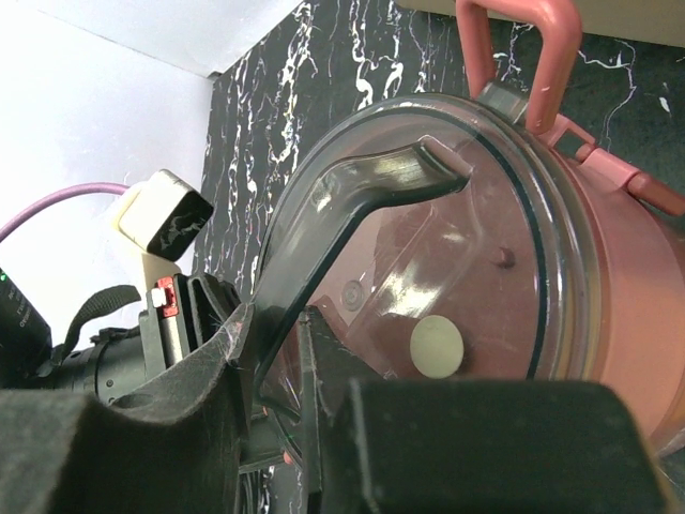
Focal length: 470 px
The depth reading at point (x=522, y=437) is 33 millimetres.
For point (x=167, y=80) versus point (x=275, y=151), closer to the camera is point (x=275, y=151).
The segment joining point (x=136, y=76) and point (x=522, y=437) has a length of 872 millimetres.
